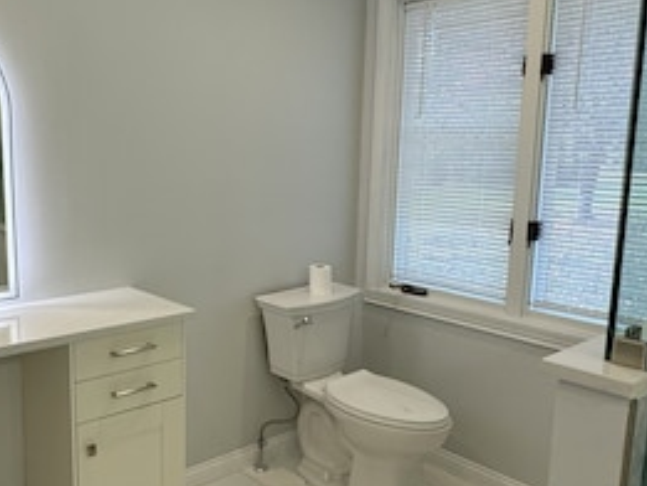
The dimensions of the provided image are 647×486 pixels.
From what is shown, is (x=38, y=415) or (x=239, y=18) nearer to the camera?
(x=38, y=415)

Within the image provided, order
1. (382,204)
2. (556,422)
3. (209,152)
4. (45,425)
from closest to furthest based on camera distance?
1. (556,422)
2. (45,425)
3. (209,152)
4. (382,204)

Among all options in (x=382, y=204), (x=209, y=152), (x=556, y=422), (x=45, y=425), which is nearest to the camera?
(x=556, y=422)

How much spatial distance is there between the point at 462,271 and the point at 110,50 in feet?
5.87

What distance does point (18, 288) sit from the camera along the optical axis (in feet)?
6.41

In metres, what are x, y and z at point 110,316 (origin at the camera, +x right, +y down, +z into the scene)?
(-0.69, 0.23, 1.92)

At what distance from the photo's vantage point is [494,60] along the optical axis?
2.86m

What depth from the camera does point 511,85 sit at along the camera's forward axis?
2831 millimetres

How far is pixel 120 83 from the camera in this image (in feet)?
7.11

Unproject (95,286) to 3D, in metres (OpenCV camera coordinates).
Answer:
(-0.84, 0.16, 2.18)

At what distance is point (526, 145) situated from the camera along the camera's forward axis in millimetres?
2791

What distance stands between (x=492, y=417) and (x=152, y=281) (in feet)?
5.06

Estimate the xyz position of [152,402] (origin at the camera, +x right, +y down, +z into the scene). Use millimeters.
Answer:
(-563, 514, 1975)

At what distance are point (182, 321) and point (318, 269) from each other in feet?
3.16

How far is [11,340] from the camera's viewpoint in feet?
5.31

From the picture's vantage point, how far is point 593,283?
2738 millimetres

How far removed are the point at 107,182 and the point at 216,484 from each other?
4.54 ft

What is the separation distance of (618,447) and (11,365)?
170 centimetres

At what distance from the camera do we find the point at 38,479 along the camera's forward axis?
6.53 ft

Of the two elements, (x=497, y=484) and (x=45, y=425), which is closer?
(x=45, y=425)

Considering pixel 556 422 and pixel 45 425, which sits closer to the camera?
pixel 556 422

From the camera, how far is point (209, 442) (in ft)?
8.83

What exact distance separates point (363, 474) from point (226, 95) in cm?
158
